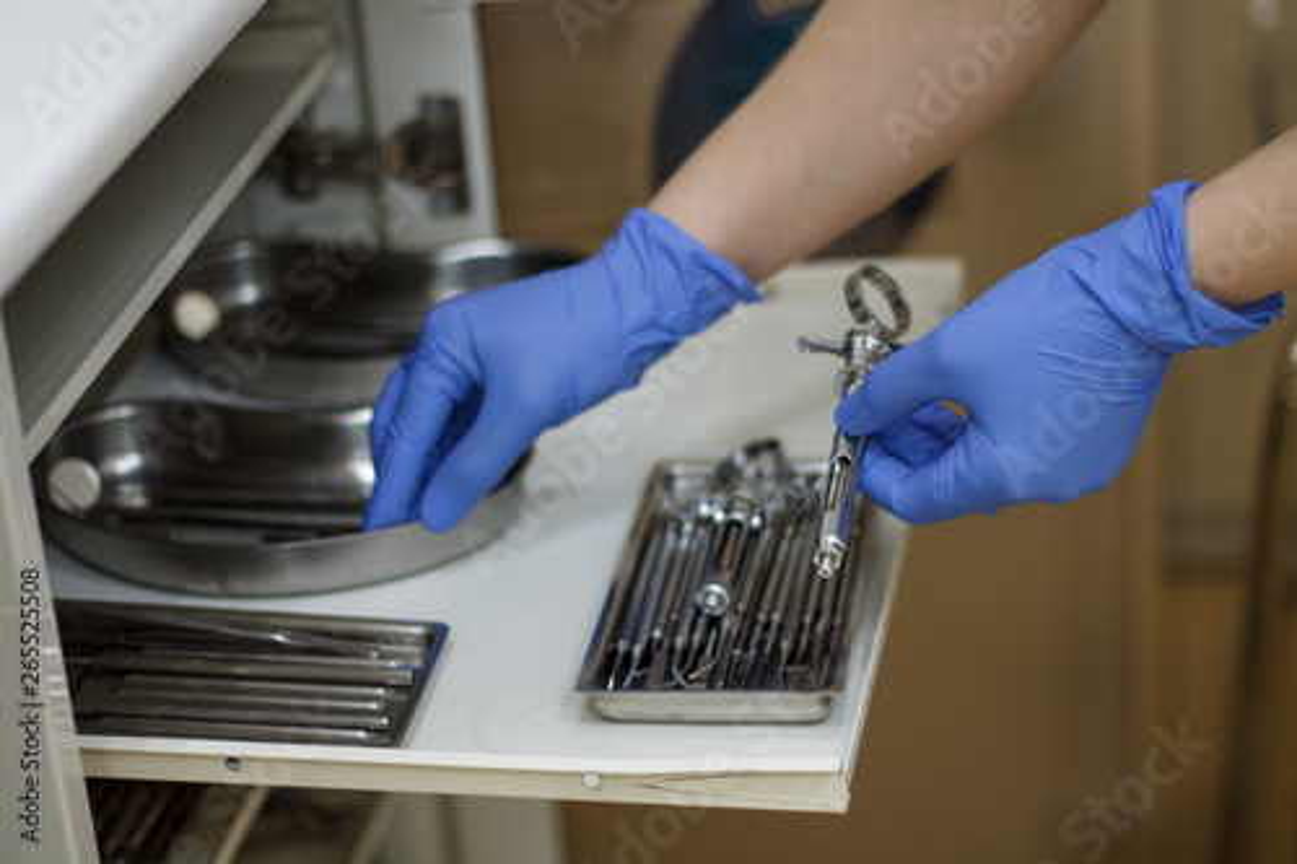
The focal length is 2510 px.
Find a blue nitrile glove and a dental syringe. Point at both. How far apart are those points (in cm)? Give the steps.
Blue nitrile glove: at (1041, 374), depth ≈ 116.5 cm
Dental syringe: at (846, 382), depth ≈ 123.0 cm
Gap in the image plane ≈ 8.5 cm
Depth gap = 123.0 − 116.5 = 6.5 cm
Total distance = √(gap in the image plane² + depth gap²) = √(8.5² + 6.5²) = 10.7 cm
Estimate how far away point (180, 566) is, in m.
1.26
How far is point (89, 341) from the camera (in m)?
1.13
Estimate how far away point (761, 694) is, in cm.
113.0
